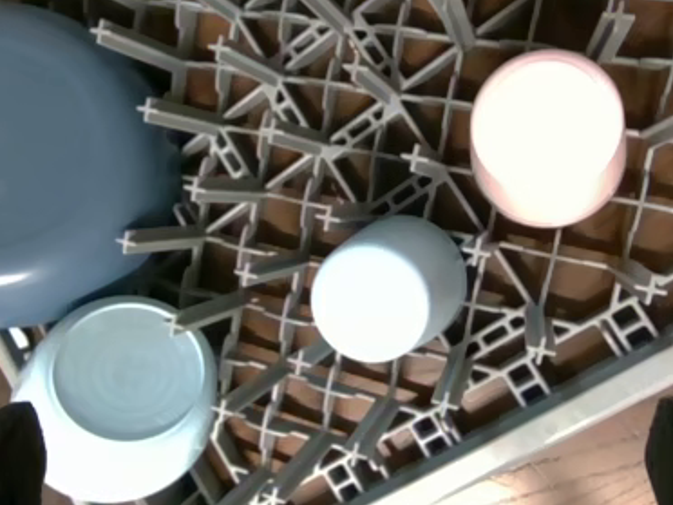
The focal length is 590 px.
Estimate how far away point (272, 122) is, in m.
0.380
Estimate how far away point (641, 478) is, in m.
0.086
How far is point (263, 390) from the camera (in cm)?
36.2
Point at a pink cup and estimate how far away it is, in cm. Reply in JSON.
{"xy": [549, 145], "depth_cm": 22.9}
